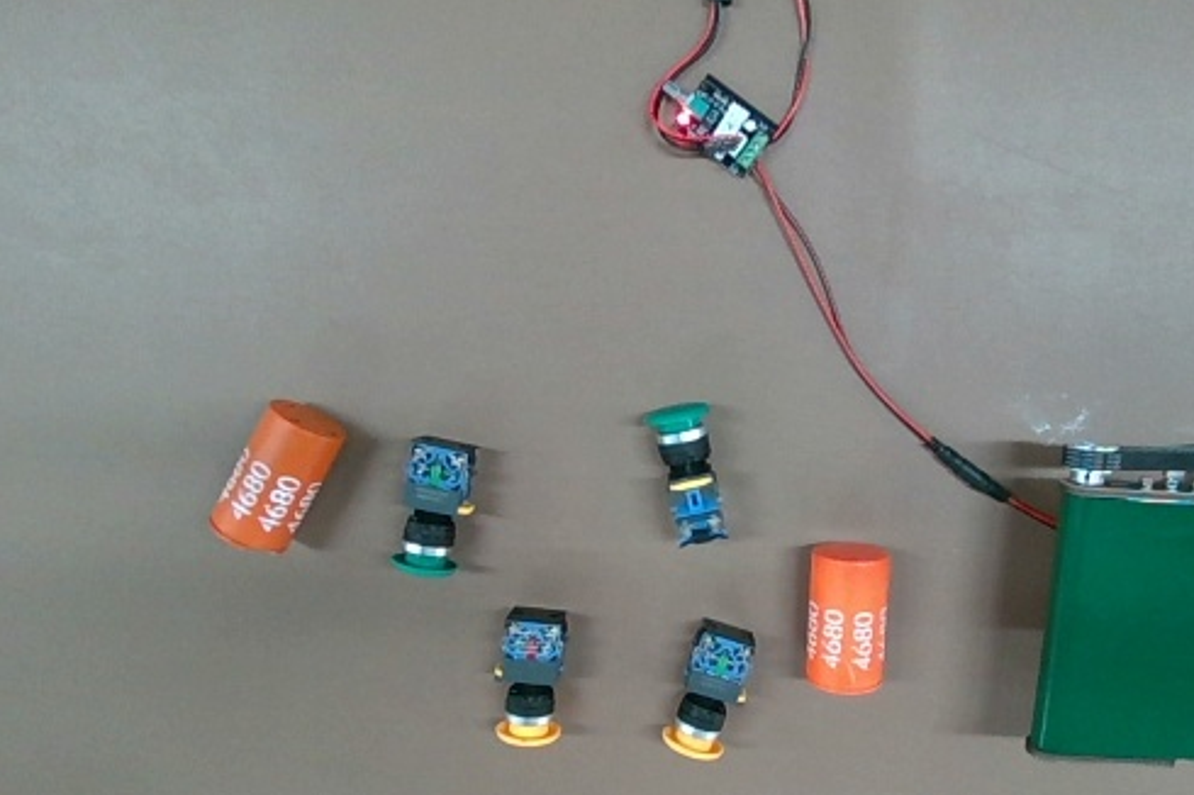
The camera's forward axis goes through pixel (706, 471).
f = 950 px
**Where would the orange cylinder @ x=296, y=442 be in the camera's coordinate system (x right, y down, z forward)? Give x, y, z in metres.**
(-0.227, -0.016, 0.520)

